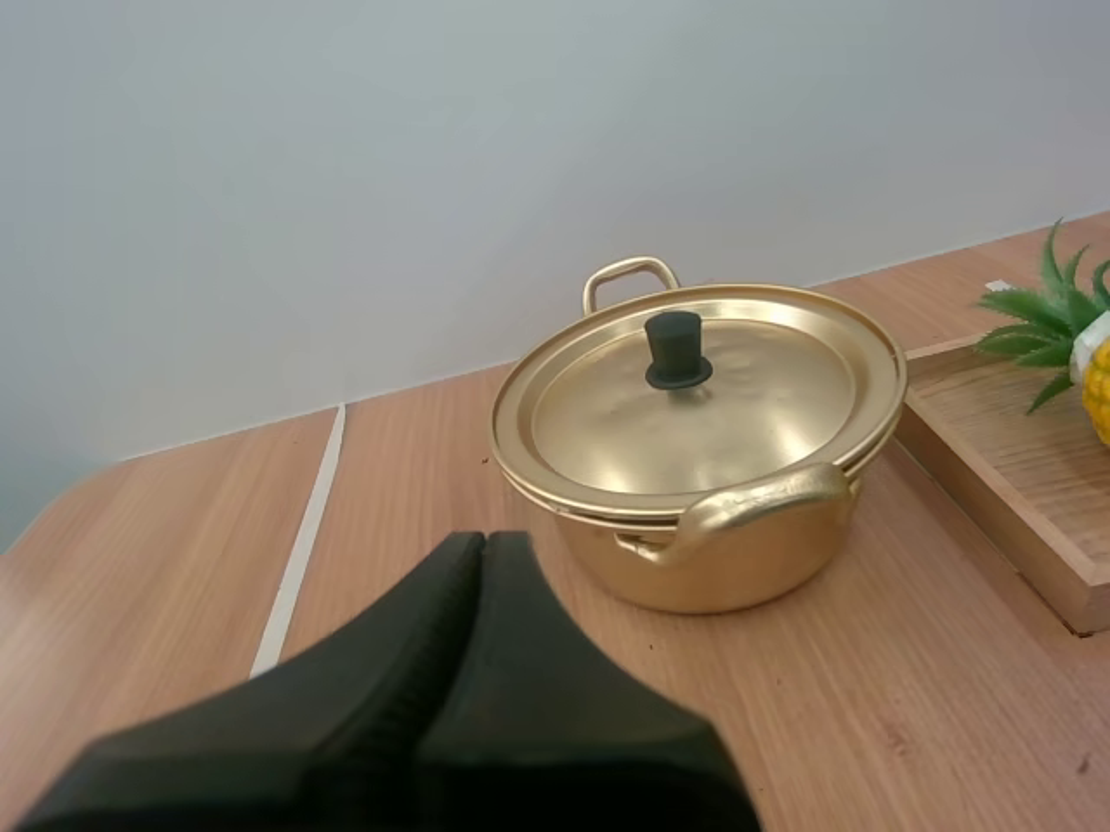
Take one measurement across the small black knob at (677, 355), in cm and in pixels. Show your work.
True size ≈ 3.2 cm
Opposite edges: (676, 310), (679, 388)
Size in pixels = sqrt((679 - 676)^2 + (388 - 310)^2) = 78 px
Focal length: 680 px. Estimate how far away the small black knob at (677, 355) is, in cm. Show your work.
Depth = focal length * true size / size in pixels = 680 * 3.2 / 78 = 27.9 cm
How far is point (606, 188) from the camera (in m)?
0.442
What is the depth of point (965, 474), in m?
0.278
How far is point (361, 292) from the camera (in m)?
0.462
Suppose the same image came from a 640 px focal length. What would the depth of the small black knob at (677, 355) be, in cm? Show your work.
Depth = focal length * true size / size in pixels = 640 * 3.2 / 78 = 26.3 cm
